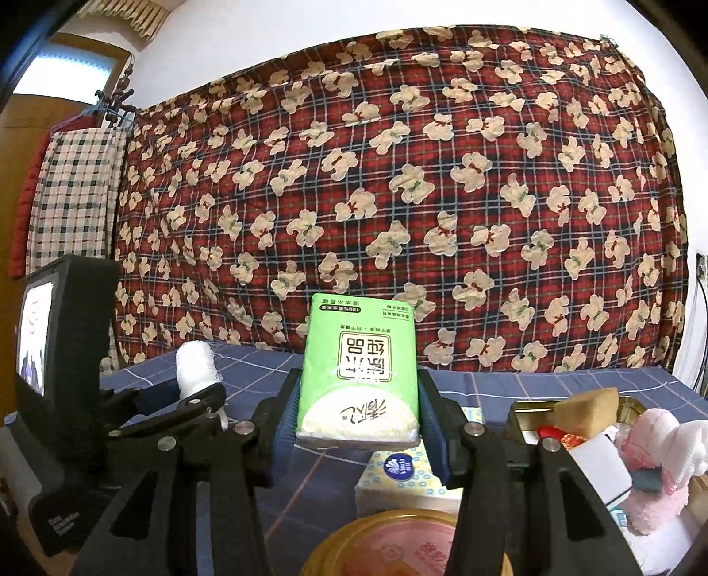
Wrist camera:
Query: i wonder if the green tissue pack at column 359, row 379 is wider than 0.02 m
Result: yep
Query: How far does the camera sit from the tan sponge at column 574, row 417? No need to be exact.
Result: Maybe 18 cm.
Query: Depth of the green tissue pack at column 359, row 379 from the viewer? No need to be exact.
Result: 10 cm.
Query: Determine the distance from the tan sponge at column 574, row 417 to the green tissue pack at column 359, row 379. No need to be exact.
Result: 24 cm or so.
